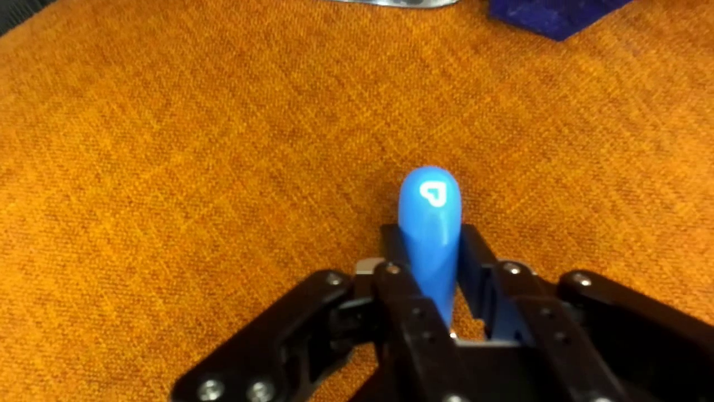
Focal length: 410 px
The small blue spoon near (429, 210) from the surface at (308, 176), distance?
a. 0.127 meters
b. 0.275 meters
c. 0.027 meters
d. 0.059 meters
d
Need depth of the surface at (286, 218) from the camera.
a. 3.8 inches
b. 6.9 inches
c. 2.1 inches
b
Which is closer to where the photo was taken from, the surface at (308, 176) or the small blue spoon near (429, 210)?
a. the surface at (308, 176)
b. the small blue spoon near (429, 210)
b
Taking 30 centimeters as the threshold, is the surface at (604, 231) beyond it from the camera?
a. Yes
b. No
b
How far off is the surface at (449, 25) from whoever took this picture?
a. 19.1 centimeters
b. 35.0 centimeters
a
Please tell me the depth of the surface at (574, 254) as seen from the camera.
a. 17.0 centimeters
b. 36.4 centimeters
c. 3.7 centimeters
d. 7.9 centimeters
a
